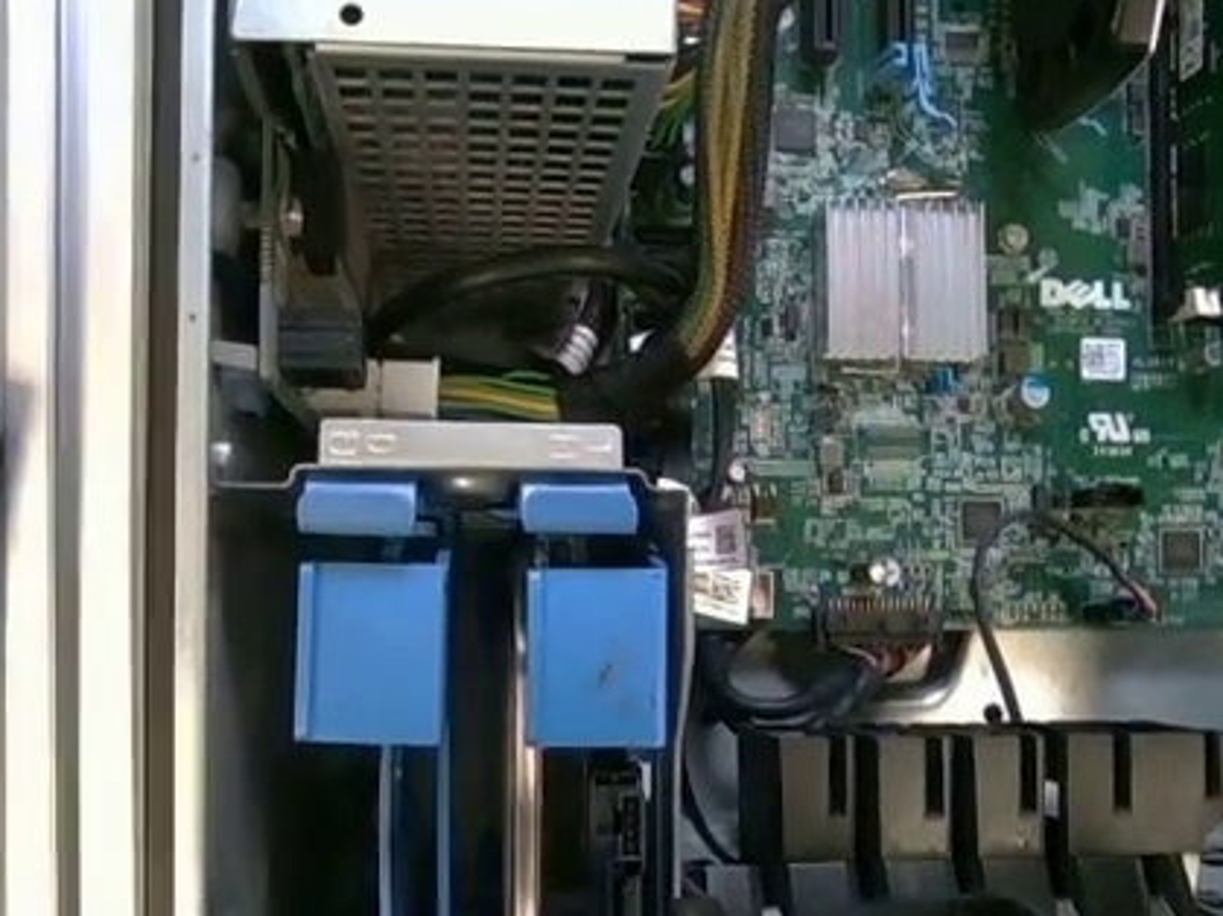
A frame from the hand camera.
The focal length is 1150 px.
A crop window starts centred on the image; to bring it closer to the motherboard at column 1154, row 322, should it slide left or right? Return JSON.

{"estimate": "right"}

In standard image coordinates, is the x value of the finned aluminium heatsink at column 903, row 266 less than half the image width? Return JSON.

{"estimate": "no"}

